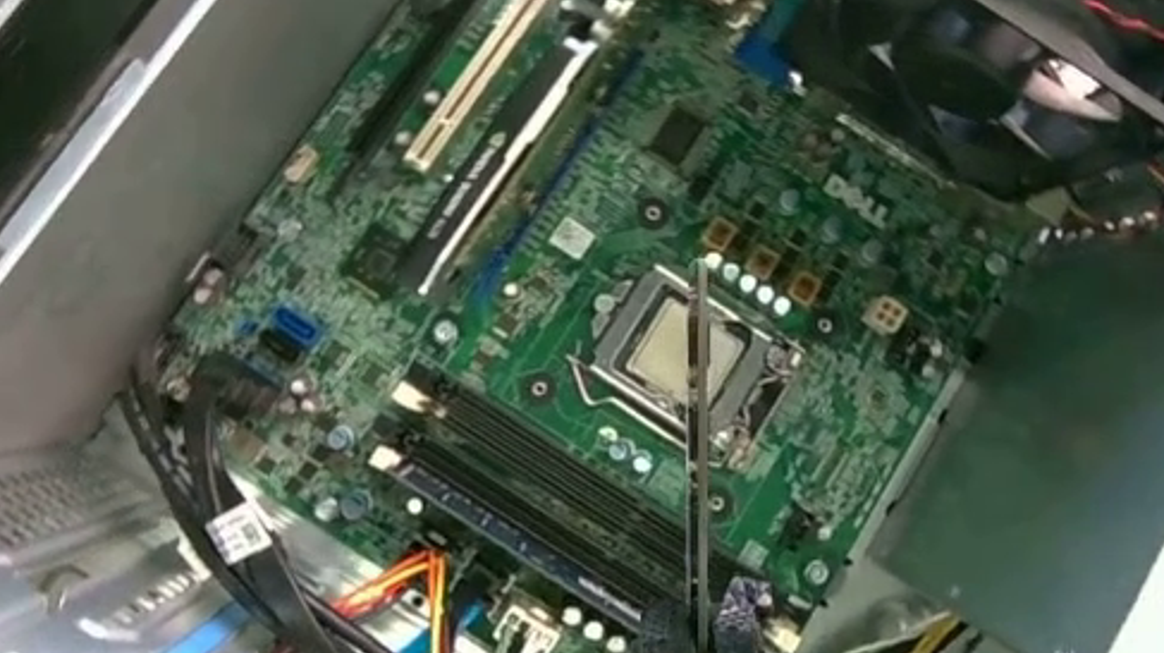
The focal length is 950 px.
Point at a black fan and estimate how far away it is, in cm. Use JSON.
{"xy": [1026, 96], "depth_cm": 25.7}
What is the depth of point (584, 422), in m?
0.336
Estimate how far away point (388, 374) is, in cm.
33.2
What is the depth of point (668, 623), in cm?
15.4
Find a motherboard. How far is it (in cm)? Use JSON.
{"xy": [627, 120], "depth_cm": 35.0}
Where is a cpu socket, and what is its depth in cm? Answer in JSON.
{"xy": [644, 338], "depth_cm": 33.6}
